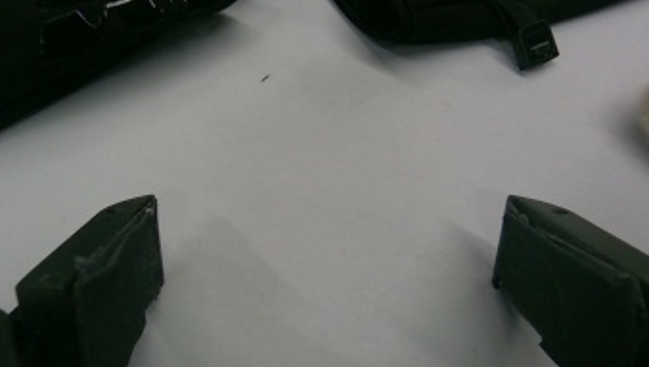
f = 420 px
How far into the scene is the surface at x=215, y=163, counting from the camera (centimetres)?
11.5

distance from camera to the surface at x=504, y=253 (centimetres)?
8.8

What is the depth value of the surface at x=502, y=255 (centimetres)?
8.8

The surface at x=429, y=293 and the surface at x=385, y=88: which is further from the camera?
surface at x=385, y=88

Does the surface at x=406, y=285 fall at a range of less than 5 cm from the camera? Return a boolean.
false

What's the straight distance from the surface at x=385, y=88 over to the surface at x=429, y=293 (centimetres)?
6.4

